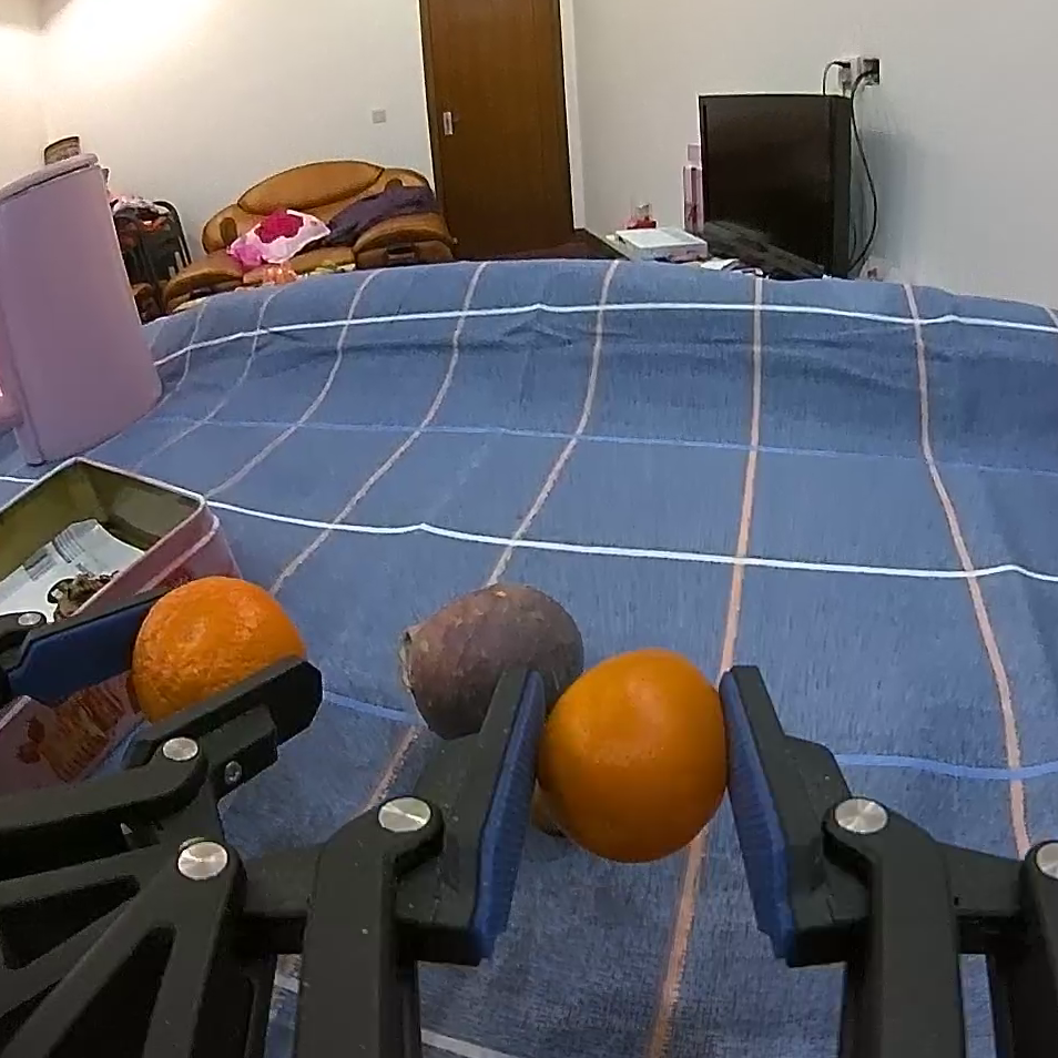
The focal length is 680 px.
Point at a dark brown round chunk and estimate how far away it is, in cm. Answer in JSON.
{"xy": [496, 628], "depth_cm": 16.6}
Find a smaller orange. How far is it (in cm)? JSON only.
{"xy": [206, 633], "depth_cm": 13.2}
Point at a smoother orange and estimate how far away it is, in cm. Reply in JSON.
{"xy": [631, 759], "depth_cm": 10.0}
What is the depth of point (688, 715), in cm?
10.5
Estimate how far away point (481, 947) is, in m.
0.065
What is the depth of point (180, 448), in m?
0.364
